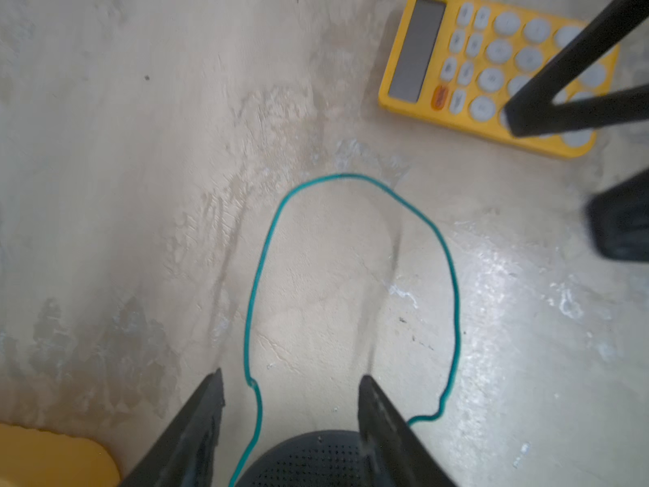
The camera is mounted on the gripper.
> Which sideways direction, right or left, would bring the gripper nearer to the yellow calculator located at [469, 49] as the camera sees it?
Right
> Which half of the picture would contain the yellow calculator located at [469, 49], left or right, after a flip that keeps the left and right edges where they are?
Right
